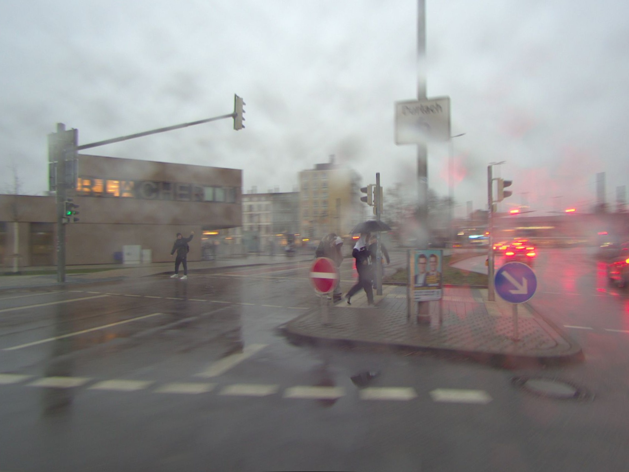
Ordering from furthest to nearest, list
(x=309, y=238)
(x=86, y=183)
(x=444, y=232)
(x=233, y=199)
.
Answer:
(x=233, y=199) > (x=86, y=183) > (x=309, y=238) > (x=444, y=232)

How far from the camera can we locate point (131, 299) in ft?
94.1

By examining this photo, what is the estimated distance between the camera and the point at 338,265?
21.5 ft

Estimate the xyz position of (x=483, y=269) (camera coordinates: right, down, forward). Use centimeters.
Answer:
(253, 48, 582)

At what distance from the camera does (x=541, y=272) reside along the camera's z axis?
553cm

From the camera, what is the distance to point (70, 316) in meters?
26.5

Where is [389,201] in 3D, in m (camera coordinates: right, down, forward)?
(1.36, -0.61, 7.04)

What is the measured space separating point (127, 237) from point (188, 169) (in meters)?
6.85

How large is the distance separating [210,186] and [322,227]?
2738 cm

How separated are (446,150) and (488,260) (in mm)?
2110

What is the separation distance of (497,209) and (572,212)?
190 ft

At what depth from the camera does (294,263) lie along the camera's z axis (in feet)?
21.8

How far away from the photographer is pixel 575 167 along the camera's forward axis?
527 centimetres

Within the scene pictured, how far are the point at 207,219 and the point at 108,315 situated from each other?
9.93 m

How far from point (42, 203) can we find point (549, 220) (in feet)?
97.8

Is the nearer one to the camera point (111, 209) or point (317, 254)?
point (317, 254)

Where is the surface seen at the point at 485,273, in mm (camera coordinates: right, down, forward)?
(2557, 535, 5789)

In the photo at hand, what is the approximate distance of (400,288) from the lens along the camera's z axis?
650 centimetres

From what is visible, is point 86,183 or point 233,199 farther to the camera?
point 233,199

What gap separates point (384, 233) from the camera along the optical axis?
22.3ft

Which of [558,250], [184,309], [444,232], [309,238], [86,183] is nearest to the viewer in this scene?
[558,250]

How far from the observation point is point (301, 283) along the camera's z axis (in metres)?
6.61

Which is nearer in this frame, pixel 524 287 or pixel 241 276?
pixel 524 287
